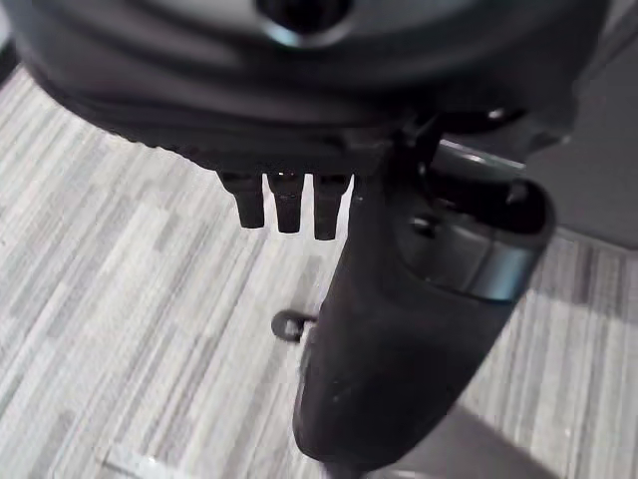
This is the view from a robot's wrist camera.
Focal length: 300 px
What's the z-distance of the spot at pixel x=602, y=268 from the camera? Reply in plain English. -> Around 0.69 metres.
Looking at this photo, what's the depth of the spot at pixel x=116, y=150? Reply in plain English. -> 0.78 metres or so.
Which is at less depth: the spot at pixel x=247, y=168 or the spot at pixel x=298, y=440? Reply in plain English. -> The spot at pixel x=247, y=168.
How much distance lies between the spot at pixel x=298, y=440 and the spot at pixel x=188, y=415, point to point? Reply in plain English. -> It's about 0.49 metres.
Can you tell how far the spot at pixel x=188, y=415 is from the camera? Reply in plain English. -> The spot at pixel x=188, y=415 sits about 0.59 metres away.
